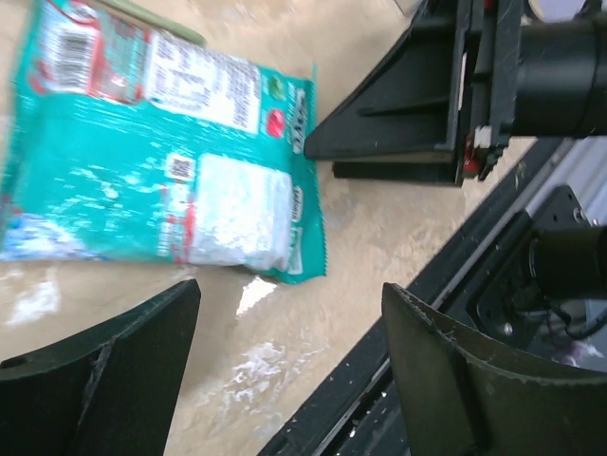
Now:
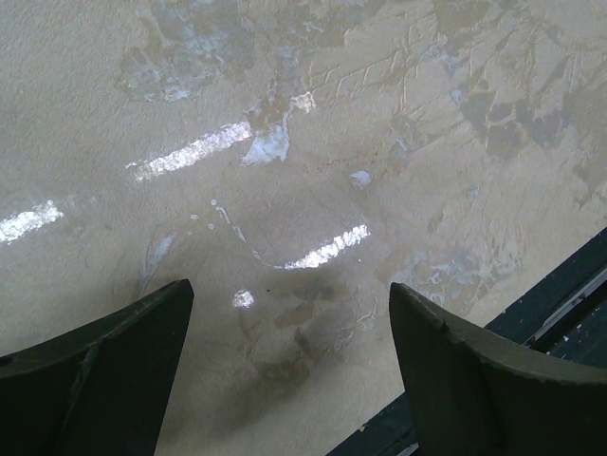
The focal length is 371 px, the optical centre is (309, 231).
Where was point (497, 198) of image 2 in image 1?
[294, 287]
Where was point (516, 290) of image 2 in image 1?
[327, 364]
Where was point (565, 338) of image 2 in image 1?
[384, 393]
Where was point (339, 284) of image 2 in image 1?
hidden
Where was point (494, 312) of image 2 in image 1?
[308, 390]
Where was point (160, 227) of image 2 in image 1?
out of view
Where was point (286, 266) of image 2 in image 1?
hidden
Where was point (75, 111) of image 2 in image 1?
out of view
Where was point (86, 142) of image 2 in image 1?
out of view
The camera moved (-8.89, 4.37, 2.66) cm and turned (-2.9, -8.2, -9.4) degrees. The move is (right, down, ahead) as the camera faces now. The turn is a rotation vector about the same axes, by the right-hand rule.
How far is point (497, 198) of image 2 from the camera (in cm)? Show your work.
Match in image 1: (294, 287)
Lens distortion: small
Corrected for the turn = (294, 287) rotated by (2.9, 8.2, 9.4) degrees = (340, 269)
Shift in x = 340 − 497 = -157 px
Pixels from centre = 340 − 309 = 31 px
Depth = (focal length × move right − pixels from centre × move ahead) / shift = (371 × (-8.89) − 31 × 2.66) / (-157) = (-3298.19 − 82.46) / (-157) = -3380.65 / (-157) = 21.5 cm
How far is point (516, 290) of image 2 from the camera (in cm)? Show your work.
Match in image 1: (327, 364)
Lens distortion: small
Corrected for the turn = (327, 364) rotated by (2.9, 8.2, 9.4) degrees = (359, 350)
Shift in x = 359 − 516 = -157 px
Pixels from centre = 359 − 309 = 50 px
Depth = (focal length × move right − pixels from centre × move ahead) / shift = (371 × (-8.89) − 50 × 2.66) / (-157) = (-3298.19 − 133) / (-157) = -3431.19 / (-157) = 21.9 cm
